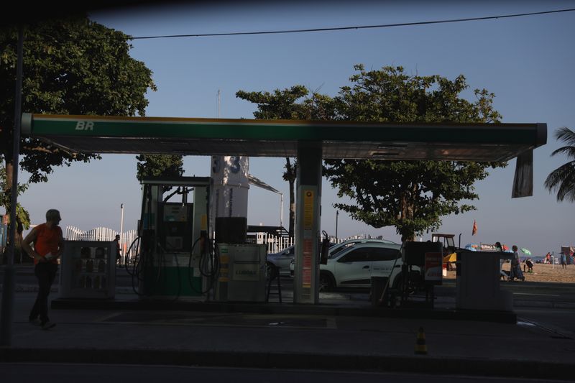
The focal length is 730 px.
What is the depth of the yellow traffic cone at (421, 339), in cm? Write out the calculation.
Edges: (421, 326), (421, 355)
Real size ≈ 37.7 cm
Size in pixels = 355 − 326 = 29 px
Depth = focal length × real size / size in pixels = 730 × 37.7 / 29 = 949.0 cm
